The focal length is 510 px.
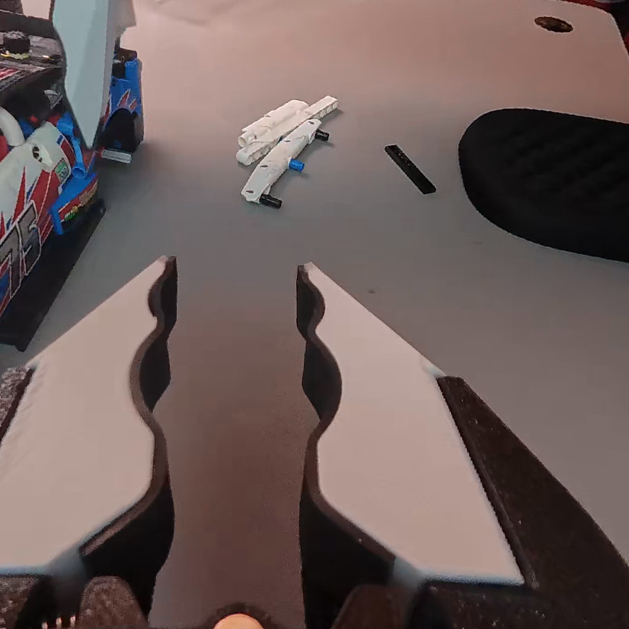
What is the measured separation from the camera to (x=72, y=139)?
0.745 ft

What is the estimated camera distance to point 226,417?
198 millimetres

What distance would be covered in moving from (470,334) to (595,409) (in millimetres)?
58

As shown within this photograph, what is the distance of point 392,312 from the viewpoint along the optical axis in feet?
0.828

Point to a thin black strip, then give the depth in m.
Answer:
(410, 168), 0.330 m

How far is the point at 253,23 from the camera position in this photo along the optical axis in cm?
44.1

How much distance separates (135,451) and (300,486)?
0.122 meters

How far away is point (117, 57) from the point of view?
0.267 m

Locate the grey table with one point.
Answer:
(453, 369)

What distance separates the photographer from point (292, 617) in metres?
0.159

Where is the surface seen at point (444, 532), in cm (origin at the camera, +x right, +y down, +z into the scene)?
(1.6, 2.9, 7.0)

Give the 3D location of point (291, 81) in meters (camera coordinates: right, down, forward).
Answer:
(-0.023, -0.175, 0.384)

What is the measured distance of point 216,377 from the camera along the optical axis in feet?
0.684

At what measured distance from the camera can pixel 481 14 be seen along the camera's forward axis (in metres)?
0.530
